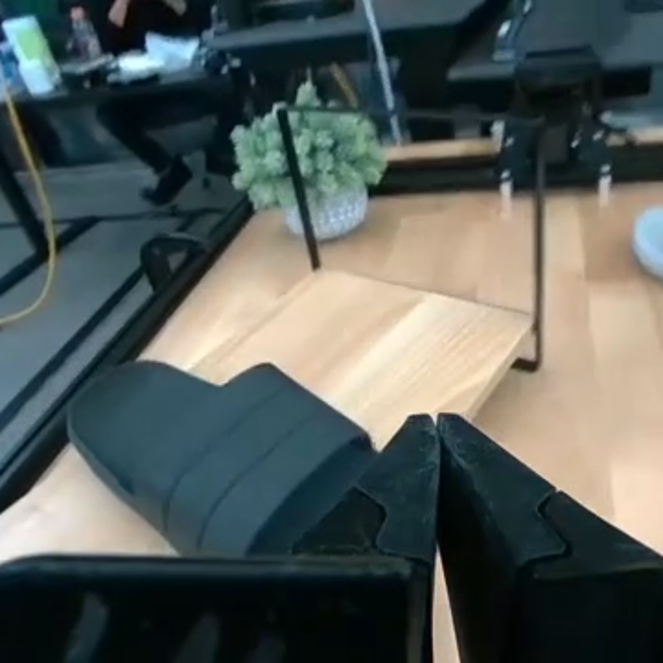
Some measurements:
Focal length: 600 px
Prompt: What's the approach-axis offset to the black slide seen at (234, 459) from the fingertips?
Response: 5.6in

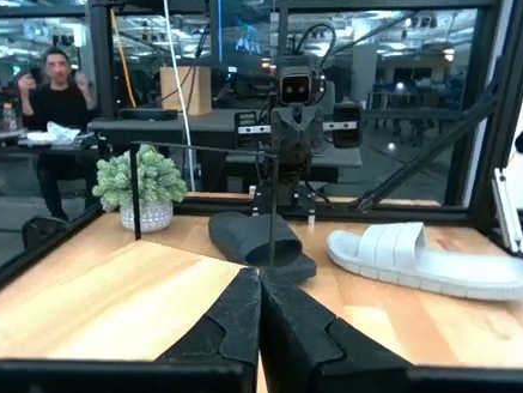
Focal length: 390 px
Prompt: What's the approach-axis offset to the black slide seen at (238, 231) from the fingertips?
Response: 16.5in

